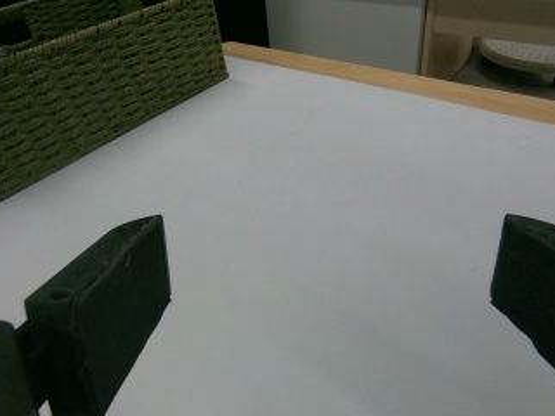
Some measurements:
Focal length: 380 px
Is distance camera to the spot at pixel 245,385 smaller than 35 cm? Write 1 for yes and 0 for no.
1
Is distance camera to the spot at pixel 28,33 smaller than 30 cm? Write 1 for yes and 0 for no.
0
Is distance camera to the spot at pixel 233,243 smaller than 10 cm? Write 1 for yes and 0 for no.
0
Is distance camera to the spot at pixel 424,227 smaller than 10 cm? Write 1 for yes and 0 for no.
0
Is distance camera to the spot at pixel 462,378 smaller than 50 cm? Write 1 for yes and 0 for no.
1
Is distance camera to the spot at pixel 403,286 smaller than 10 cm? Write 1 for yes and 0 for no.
0
